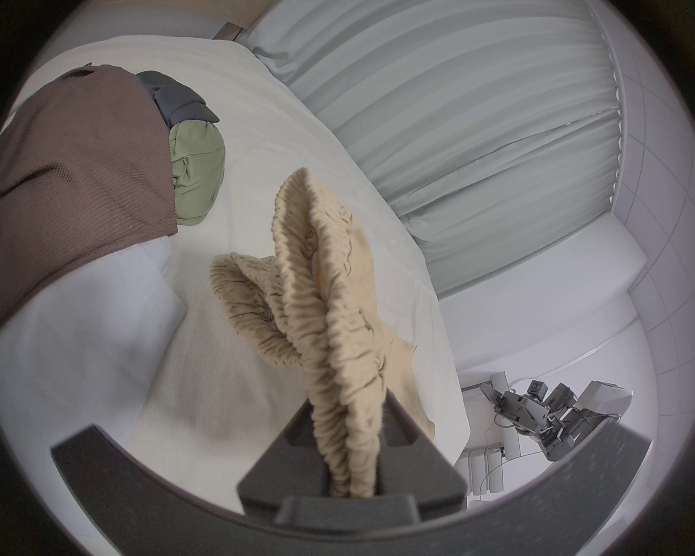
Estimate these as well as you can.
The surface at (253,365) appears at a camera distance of 0.164 m.
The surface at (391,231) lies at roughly 0.898 m from the camera.
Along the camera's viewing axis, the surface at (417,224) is 1.374 m out.
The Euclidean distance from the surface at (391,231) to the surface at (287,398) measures 0.855 m.
